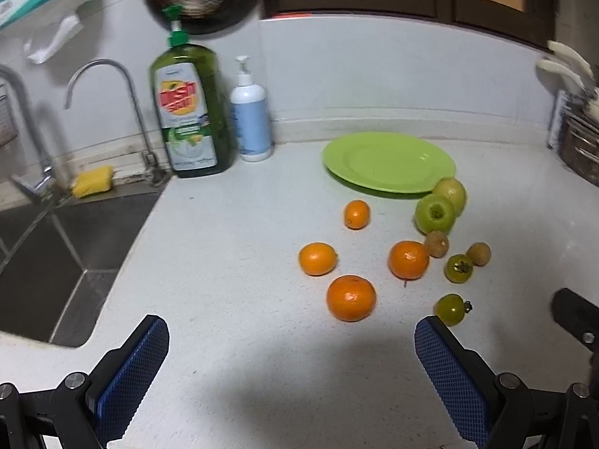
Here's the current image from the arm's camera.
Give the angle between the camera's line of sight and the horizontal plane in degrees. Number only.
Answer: 38
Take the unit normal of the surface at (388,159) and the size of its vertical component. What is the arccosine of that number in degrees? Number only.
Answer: 1
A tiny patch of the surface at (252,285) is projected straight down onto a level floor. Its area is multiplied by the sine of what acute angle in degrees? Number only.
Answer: 90
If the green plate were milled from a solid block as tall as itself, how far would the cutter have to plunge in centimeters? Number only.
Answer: 1.5
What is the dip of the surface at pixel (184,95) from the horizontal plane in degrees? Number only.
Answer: 89
